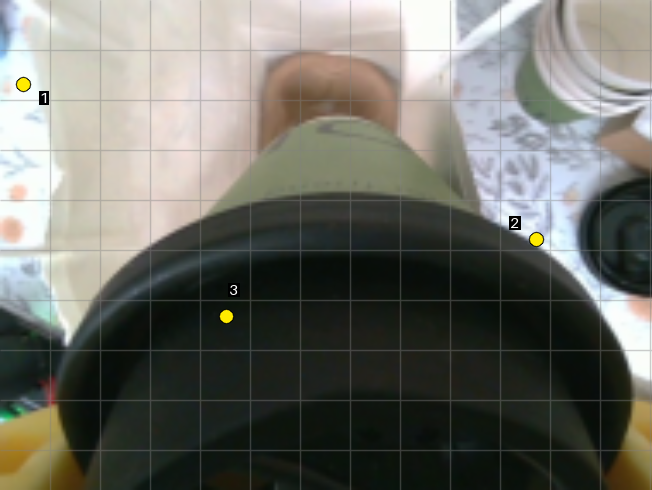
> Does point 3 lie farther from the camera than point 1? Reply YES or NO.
NO.
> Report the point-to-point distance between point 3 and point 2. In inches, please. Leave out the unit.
14.1
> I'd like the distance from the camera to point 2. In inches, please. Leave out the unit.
14.3
